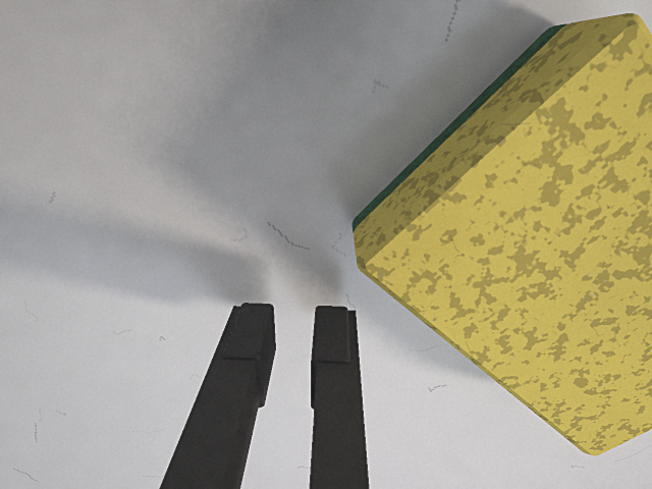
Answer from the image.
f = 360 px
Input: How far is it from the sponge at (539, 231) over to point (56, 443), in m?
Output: 0.211 m
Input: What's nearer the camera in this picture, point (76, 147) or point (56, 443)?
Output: point (76, 147)
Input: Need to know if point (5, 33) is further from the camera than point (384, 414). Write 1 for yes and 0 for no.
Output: 0
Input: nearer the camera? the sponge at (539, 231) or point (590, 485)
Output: the sponge at (539, 231)
